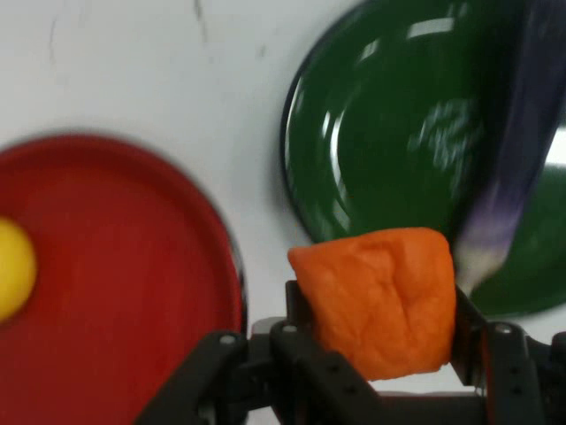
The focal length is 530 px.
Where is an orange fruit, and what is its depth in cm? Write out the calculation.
Position in the image: (379, 302)
Edge pixels: (365, 234), (393, 377)
Size in pixels = sqrt((393 - 365)^2 + (377 - 234)^2) = 146 px
Real size ≈ 4.1 cm
Distance = focal length * real size / size in pixels = 530 * 4.1 / 146 = 14.9 cm
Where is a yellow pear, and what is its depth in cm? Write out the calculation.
Position in the image: (13, 270)
Edge pixels: (18, 226), (18, 310)
Size in pixels = 310 - 226 = 84 px
Real size ≈ 5.6 cm
Distance = focal length * real size / size in pixels = 530 * 5.6 / 84 = 35.3 cm
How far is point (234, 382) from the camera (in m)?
0.129
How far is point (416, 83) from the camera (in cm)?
34.5
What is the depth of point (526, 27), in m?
0.294
